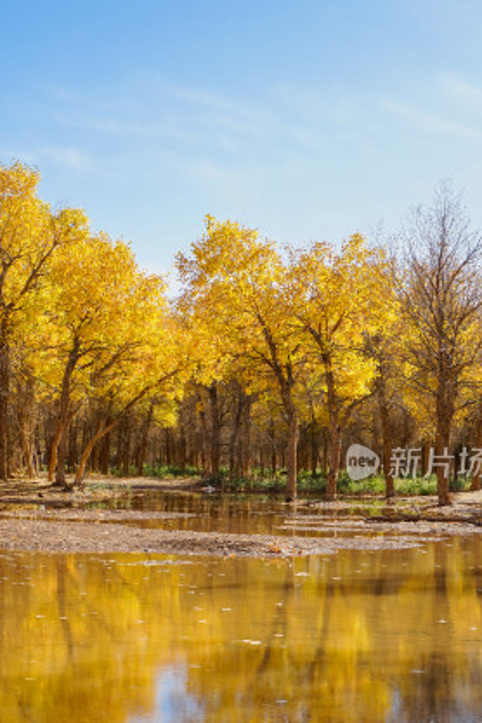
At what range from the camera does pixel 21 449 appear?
55.3 meters

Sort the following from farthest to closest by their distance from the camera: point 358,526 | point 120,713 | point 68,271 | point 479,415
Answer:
point 479,415 > point 68,271 > point 358,526 > point 120,713

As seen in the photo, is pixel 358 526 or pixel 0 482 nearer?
pixel 358 526

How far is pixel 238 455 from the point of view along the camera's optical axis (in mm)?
64925

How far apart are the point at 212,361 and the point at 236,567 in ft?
71.9

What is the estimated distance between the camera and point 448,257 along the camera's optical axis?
34.7 metres

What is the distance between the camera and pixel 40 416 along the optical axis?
62.0 m

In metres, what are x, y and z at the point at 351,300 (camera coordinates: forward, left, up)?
(36.19, -3.99, 2.17)

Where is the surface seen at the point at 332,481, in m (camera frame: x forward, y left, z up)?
(42.35, -3.97, -5.27)

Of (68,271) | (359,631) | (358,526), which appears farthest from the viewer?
(68,271)

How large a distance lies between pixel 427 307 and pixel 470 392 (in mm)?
13172

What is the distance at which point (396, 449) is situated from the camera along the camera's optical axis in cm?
6105

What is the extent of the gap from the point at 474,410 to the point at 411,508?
16.8 m

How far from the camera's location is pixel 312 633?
10.2m

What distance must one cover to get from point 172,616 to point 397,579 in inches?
211

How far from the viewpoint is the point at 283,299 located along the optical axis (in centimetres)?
3665

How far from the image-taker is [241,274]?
120 feet

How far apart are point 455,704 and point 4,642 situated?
14.6 ft

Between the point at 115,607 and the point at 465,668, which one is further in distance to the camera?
the point at 115,607

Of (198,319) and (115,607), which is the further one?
(198,319)

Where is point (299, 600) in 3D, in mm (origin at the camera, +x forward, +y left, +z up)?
(12575, -772, -3162)

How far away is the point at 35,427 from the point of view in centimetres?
6325

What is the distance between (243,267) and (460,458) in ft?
105
